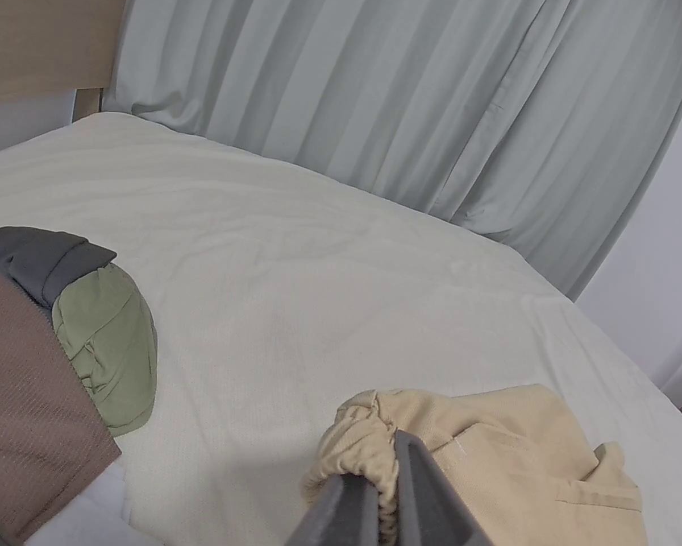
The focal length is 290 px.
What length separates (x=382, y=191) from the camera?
4.022 ft

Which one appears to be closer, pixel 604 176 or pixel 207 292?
pixel 207 292

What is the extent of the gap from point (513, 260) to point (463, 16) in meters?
1.051

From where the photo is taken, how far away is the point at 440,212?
1.299 meters

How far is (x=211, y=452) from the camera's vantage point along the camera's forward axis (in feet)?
0.617

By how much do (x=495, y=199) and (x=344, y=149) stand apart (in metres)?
0.761

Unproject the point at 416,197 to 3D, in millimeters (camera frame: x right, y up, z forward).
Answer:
(338, 344, 1283)

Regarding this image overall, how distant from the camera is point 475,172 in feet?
3.824

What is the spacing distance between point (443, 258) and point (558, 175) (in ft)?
3.457

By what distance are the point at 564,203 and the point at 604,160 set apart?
36.6 cm

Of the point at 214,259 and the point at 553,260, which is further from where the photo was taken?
the point at 553,260

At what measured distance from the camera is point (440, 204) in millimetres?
1276

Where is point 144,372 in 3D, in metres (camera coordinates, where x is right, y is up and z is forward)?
(-0.156, -0.076, 0.205)

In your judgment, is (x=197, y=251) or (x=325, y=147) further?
(x=325, y=147)

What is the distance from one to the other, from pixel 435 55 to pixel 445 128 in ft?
1.001

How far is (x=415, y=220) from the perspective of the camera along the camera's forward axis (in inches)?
41.16

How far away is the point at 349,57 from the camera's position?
3.019 ft

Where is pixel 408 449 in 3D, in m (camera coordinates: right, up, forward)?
(0.018, -0.048, 0.072)

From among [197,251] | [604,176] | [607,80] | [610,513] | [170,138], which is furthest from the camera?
[604,176]

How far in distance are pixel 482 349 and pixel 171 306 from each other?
0.444 m

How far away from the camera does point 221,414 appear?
21.7 centimetres

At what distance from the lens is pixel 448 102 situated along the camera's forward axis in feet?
3.414

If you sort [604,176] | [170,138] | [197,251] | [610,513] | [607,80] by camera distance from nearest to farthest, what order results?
[610,513] < [197,251] < [170,138] < [607,80] < [604,176]
